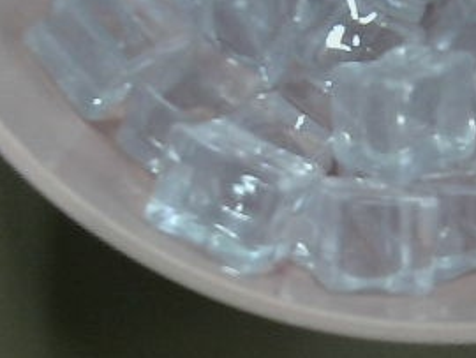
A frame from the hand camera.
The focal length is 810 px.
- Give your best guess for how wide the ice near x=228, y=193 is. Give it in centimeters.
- approximately 2.5 cm
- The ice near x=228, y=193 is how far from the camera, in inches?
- approximately 6.1 in
